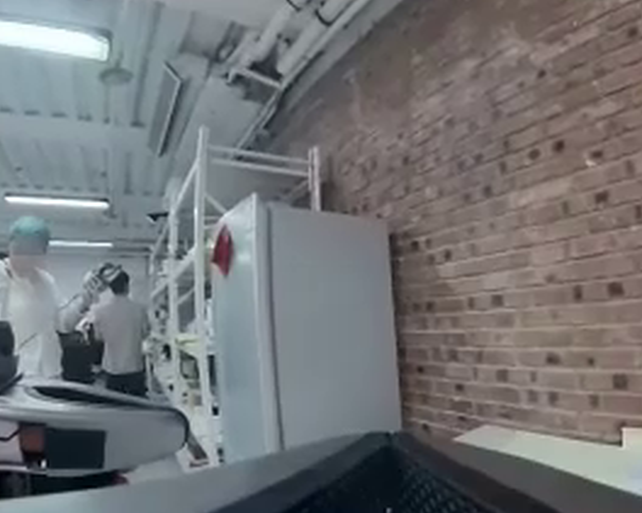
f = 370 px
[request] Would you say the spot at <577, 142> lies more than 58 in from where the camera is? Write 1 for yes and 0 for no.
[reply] 0
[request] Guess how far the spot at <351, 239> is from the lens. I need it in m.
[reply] It's 1.290 m away.
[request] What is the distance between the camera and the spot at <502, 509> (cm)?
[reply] Around 5.7 cm.
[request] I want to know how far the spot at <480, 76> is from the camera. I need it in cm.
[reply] Around 109.1 cm.
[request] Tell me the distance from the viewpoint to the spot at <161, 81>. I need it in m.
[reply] Roughly 2.269 m.
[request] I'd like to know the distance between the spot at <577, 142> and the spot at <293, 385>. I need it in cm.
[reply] Best guess: 107.2 cm.
